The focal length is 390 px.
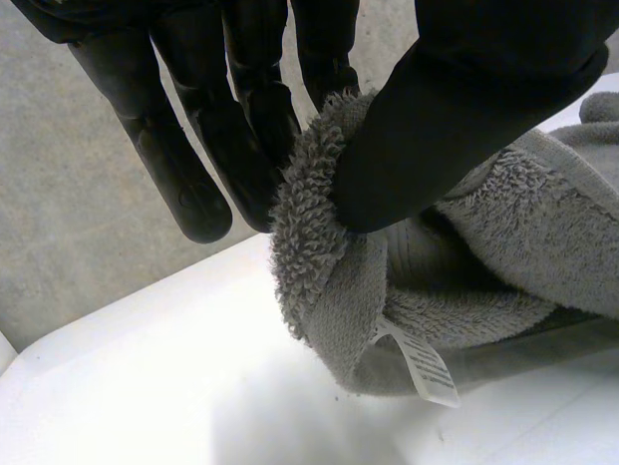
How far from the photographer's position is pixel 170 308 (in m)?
0.516

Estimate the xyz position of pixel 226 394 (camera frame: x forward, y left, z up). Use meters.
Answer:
(0.304, 0.065, -0.127)

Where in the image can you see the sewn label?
[425,368]

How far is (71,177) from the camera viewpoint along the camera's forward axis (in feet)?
1.891

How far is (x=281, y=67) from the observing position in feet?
2.094

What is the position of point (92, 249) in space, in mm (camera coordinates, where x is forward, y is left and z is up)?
(606, 338, -27)

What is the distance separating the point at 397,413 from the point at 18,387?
0.476 m

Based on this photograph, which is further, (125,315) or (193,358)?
(125,315)

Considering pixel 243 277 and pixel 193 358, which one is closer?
pixel 193 358

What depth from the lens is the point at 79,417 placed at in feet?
1.169

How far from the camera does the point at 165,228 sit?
0.633m

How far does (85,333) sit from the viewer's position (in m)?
0.549

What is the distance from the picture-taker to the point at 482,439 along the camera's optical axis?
0.190 meters

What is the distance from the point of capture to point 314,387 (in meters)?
0.272

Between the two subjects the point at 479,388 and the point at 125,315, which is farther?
the point at 125,315

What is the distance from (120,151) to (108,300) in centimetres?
23.9

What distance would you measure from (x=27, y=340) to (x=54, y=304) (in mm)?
66

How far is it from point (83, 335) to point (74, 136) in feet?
0.940
